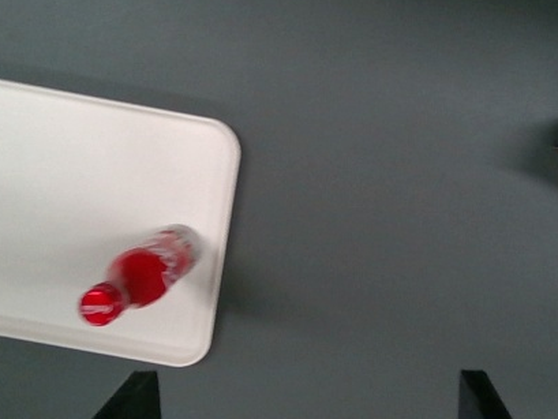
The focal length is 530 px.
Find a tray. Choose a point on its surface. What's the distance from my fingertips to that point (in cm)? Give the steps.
Where the fingertips would meet: pixel (303, 381), depth: about 15.5 cm
Tray: pixel (17, 186), depth: about 54.3 cm
Forward = object depth - fingertip depth = 54.3 - 15.5 = 38.8 cm
Right of the fingertips: about -32.3 cm
Down from the fingertips: about -6.9 cm
Straight-line distance = sqrt(forward^2 + right^2 + down^2) = sqrt(38.8^2 + (-32.3)^2 + (-6.9)^2) = 51.0 cm
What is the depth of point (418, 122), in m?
0.540
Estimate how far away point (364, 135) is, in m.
0.541
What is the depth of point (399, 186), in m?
0.549
